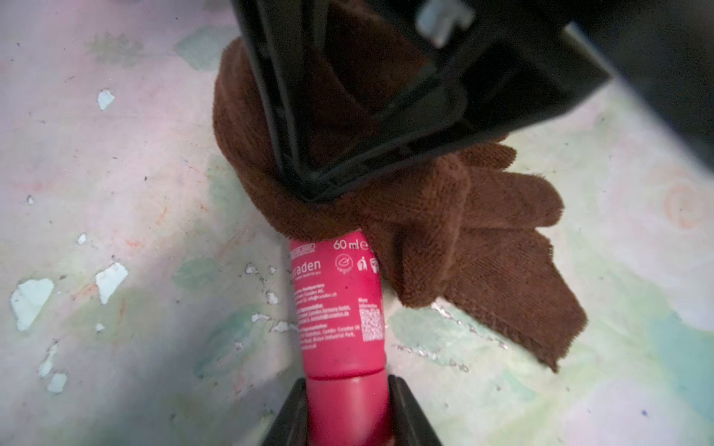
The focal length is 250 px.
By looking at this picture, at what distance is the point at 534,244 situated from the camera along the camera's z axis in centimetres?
10.6

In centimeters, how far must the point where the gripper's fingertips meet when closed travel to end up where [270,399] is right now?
3.2

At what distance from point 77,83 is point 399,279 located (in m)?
0.193

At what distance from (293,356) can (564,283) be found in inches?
4.55

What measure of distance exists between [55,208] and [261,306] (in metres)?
0.110

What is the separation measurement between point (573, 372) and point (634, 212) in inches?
2.89

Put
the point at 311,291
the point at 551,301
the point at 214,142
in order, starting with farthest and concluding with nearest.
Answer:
the point at 214,142, the point at 551,301, the point at 311,291

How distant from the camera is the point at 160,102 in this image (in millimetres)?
130

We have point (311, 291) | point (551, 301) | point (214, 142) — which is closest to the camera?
point (311, 291)

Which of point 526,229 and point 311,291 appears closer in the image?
point 311,291

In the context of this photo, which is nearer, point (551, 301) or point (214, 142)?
point (551, 301)

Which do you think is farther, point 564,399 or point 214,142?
point 214,142

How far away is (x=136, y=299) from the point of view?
4.19 inches

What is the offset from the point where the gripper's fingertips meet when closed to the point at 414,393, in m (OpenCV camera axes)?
(0.024, 0.007, 0.001)

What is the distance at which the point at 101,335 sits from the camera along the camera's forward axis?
0.103 metres

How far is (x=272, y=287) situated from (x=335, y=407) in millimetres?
51

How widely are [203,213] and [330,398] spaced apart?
92 millimetres

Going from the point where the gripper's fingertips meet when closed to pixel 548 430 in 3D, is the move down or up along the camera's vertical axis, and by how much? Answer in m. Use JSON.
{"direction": "down", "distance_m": 0.019}

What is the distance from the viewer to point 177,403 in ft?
0.317

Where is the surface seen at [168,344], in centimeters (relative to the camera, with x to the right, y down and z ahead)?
(-7.4, 4.2, 10.2)

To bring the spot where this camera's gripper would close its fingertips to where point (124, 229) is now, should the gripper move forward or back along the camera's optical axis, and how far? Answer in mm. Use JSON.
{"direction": "forward", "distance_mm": 19}

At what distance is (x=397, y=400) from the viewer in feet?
0.260

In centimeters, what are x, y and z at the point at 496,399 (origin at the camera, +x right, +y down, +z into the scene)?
(5.6, 6.0, 9.6)

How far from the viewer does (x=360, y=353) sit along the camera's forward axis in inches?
3.01

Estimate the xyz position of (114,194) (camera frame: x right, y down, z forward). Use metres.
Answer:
(-0.112, -0.018, 0.118)

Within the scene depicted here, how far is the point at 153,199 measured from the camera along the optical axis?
0.117m

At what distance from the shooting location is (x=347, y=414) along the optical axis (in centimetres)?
7.4
